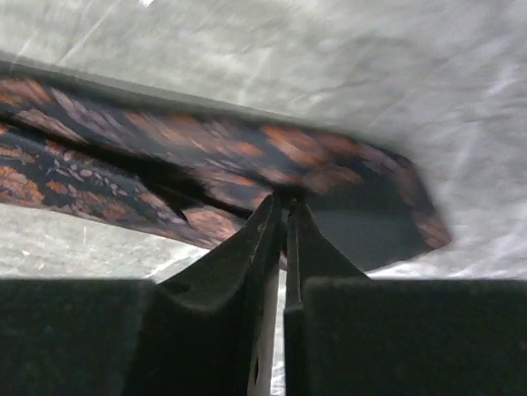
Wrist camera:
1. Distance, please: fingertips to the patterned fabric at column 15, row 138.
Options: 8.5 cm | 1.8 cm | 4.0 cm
8.5 cm
